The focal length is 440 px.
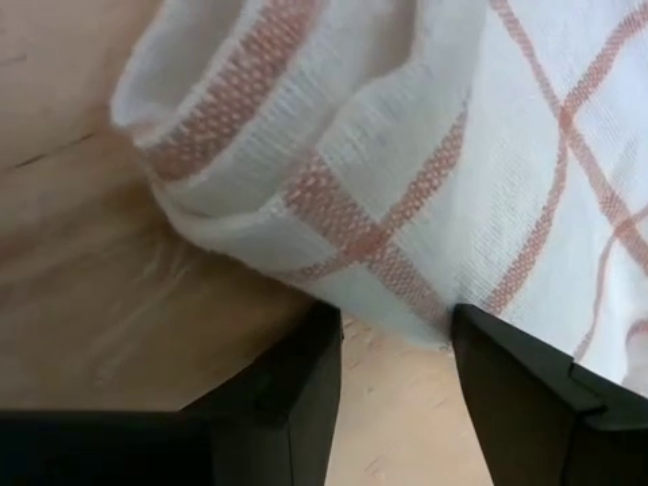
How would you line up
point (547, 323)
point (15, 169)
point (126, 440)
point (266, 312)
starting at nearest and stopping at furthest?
point (126, 440), point (15, 169), point (266, 312), point (547, 323)

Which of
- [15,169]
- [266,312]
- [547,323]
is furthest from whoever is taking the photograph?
[547,323]

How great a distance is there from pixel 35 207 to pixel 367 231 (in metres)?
0.053

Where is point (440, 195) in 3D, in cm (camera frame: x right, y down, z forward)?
(2.3, -1.0, 8.6)

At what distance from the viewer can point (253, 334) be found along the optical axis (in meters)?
0.091

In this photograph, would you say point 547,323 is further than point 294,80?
Yes

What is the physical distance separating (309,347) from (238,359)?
0.021 m

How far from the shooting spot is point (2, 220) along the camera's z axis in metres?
0.066

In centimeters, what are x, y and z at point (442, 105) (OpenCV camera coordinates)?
(2.2, -2.6, 8.2)

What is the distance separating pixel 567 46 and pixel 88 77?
121mm

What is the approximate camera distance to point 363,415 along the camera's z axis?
0.110 metres

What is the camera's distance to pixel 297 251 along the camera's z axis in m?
0.077

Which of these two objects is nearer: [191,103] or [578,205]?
[191,103]

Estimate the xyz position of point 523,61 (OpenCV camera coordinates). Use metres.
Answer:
(0.050, -0.045, 0.107)

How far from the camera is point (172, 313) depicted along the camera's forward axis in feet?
0.269

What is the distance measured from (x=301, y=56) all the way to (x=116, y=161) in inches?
1.35

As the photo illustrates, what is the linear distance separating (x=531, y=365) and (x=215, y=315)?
0.058 meters

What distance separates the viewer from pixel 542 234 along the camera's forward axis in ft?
0.370

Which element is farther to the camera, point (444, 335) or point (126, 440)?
point (444, 335)

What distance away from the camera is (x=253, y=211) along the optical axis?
7.3 centimetres

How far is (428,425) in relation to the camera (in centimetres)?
12.7

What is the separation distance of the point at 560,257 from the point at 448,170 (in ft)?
0.190

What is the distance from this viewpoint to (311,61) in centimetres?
7.0
